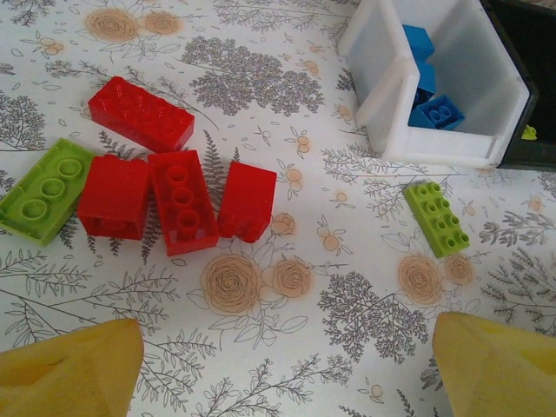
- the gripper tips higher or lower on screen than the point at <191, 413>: Higher.
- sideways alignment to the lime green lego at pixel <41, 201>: 141 millimetres to the left.
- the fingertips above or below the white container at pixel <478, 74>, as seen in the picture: Below.
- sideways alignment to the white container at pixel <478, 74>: 184 millimetres to the right.
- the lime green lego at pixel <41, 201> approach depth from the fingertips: 106 millimetres.
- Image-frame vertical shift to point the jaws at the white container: Up.
